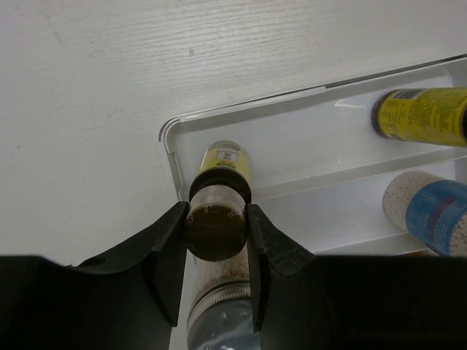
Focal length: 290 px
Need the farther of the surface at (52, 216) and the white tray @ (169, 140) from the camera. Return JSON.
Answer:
{"result": "surface at (52, 216)"}
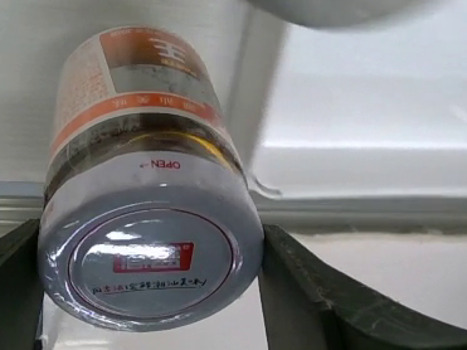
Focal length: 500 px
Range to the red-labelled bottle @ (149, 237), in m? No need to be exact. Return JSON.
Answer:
{"result_m": 0.12}
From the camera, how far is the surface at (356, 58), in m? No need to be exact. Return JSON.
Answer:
{"result_m": 0.26}
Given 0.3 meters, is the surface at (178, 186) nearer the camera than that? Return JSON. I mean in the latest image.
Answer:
{"result": true}
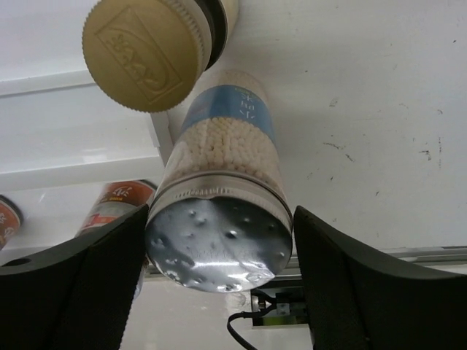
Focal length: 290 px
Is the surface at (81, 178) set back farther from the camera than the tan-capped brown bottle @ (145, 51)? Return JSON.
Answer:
{"result": true}
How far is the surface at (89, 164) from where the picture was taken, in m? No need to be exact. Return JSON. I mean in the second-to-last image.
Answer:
{"result_m": 0.12}
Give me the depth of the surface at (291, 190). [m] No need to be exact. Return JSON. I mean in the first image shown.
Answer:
{"result_m": 0.28}
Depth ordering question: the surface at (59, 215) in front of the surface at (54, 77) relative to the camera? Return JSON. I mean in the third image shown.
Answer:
{"result": false}
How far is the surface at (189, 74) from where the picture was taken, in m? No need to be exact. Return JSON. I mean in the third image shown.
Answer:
{"result_m": 0.07}
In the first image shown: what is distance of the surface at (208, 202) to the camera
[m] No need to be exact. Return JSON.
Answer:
{"result_m": 0.13}
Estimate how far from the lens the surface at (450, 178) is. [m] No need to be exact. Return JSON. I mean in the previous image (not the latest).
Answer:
{"result_m": 0.29}
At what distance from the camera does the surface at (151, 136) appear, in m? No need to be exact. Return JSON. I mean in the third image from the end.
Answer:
{"result_m": 0.27}
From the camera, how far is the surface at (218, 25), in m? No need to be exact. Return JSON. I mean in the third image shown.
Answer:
{"result_m": 0.10}
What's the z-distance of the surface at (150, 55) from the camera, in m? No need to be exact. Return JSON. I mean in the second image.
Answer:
{"result_m": 0.17}
